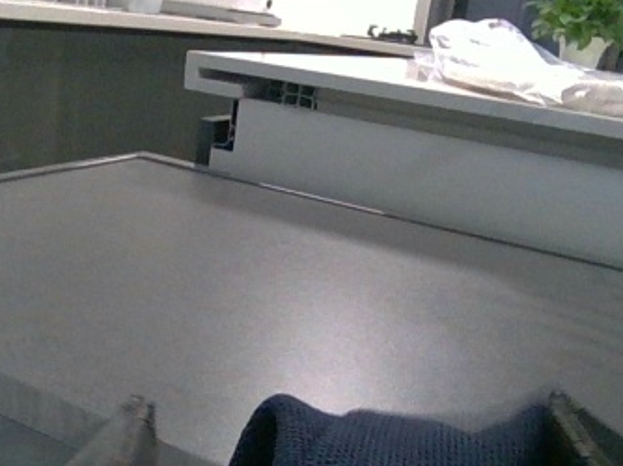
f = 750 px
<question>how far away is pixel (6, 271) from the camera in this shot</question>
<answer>439 mm.</answer>
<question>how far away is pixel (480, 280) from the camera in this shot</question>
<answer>572 mm.</answer>
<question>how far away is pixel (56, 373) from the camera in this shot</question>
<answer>335 mm.</answer>
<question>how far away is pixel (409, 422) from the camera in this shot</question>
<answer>89 mm.</answer>
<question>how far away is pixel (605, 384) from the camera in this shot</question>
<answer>419 mm.</answer>
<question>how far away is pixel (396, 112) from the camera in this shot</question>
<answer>742 mm.</answer>
